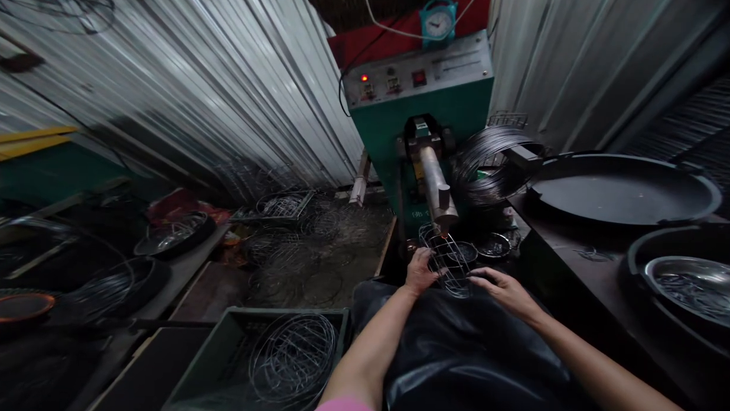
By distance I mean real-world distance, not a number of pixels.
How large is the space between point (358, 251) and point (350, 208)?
427mm

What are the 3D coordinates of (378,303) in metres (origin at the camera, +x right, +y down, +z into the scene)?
(0.038, 0.360, 0.506)

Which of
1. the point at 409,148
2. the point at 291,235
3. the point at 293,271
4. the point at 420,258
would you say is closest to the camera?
the point at 420,258

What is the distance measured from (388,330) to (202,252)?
1.416 m

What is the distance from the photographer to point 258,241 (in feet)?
4.544

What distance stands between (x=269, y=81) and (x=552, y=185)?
1.389m

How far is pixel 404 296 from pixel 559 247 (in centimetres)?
51.4

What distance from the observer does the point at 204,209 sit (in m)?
1.728

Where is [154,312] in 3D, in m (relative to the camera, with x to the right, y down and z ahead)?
(-0.938, 0.645, 0.942)

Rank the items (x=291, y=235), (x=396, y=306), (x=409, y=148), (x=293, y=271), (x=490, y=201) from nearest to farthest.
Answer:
(x=396, y=306) < (x=409, y=148) < (x=490, y=201) < (x=293, y=271) < (x=291, y=235)

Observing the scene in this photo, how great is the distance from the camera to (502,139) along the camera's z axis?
1.469 feet

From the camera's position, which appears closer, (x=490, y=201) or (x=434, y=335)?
(x=434, y=335)

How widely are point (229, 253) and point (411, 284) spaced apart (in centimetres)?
156.7

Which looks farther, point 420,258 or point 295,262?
point 295,262

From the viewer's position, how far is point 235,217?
1549 millimetres

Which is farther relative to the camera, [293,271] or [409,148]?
[293,271]

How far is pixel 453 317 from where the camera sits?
1.422 ft

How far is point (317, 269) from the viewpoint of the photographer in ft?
3.968

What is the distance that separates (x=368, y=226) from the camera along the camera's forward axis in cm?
136.8

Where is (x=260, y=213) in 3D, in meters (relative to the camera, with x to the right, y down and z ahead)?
(-0.735, 0.082, 1.436)

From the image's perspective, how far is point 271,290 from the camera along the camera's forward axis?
1227mm

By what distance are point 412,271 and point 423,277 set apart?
1.37 inches

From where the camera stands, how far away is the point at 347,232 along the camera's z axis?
138.0cm
